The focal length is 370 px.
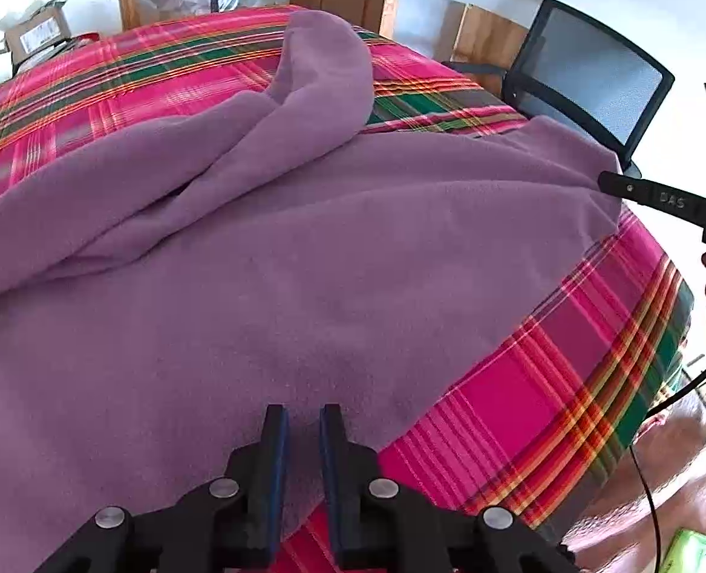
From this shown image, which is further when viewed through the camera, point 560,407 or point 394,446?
point 560,407

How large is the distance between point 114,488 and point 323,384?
0.085 metres

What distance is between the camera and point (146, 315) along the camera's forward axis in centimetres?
13.3

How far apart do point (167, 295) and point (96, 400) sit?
5.2cm

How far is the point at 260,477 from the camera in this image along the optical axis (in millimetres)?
76

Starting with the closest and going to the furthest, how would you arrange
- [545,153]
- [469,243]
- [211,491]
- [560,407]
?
[211,491], [560,407], [469,243], [545,153]

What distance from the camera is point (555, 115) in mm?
923

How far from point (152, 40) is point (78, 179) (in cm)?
42.8

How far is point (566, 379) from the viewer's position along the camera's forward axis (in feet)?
0.515

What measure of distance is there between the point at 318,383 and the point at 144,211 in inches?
4.22

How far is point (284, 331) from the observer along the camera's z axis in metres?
0.139

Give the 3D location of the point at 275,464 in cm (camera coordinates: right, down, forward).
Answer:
(-1.8, 4.3, 8.2)

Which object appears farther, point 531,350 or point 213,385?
point 531,350

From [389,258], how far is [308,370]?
2.57 inches

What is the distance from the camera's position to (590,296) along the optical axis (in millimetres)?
193

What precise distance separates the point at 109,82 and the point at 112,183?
0.904 ft

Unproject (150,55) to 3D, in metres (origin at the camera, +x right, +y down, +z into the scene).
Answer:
(-0.227, -0.285, 0.333)

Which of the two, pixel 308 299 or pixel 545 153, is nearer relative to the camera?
pixel 308 299

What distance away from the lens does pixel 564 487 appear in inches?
4.95

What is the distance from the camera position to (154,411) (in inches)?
4.40

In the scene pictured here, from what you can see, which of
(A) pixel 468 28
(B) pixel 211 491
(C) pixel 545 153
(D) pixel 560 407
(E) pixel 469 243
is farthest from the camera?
(A) pixel 468 28

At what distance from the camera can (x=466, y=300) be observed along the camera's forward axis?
0.165 metres

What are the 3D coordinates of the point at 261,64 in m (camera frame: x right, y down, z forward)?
(-0.083, -0.223, 0.315)
